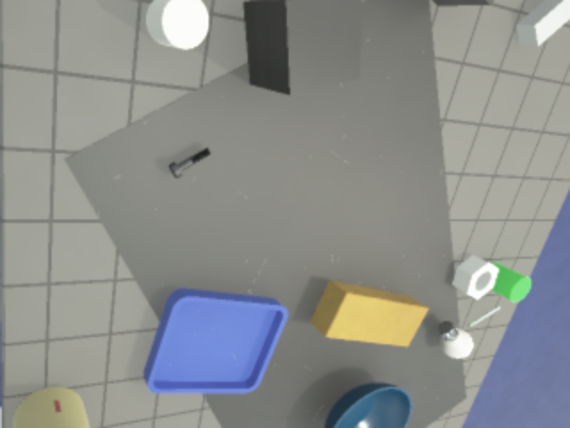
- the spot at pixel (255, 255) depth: 15.9 inches
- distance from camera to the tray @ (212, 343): 16.1 inches
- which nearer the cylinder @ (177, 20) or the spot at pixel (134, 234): the cylinder @ (177, 20)
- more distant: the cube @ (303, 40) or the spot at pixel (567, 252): the spot at pixel (567, 252)
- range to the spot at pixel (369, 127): 16.5 inches
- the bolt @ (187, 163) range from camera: 13.1 inches
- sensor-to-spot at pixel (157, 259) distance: 13.9 inches
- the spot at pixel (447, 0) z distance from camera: 15.7 inches
